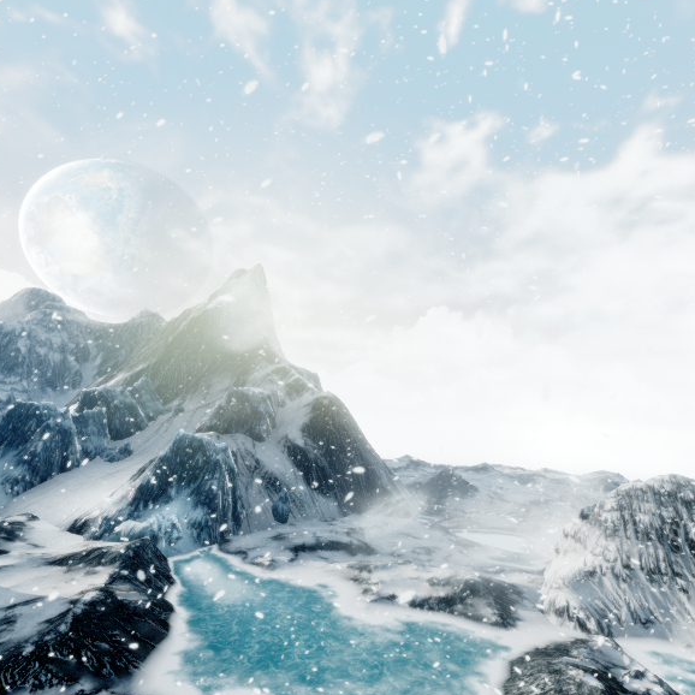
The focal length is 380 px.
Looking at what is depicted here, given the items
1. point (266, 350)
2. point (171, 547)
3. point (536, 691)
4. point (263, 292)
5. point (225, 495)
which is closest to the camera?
point (536, 691)

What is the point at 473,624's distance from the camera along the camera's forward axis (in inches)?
540

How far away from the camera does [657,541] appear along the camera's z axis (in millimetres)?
16111

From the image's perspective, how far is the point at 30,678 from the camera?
891cm

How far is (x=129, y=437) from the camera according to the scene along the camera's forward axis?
1443 inches

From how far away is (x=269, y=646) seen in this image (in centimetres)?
1216

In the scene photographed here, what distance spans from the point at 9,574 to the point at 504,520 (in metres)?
32.8

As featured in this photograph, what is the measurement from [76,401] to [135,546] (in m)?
36.2

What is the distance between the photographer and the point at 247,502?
88.5ft

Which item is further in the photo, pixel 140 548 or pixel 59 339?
pixel 59 339

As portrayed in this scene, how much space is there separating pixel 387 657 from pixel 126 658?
282 inches

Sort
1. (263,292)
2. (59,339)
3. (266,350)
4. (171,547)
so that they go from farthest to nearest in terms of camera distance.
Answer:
(59,339)
(263,292)
(266,350)
(171,547)

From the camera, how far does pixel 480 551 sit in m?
23.6

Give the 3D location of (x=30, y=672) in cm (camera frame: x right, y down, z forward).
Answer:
(-720, 738, 903)

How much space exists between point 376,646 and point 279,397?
29.6 metres

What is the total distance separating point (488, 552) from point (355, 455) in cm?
1470

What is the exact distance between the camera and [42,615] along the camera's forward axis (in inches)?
440

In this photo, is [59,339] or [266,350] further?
[59,339]

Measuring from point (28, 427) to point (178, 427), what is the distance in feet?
37.5

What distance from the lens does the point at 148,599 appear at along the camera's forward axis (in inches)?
520

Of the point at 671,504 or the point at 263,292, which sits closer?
the point at 671,504

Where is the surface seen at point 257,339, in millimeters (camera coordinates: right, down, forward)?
(-12048, -1050, 51689)

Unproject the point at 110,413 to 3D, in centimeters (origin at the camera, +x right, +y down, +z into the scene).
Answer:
(-2278, 627, 3724)
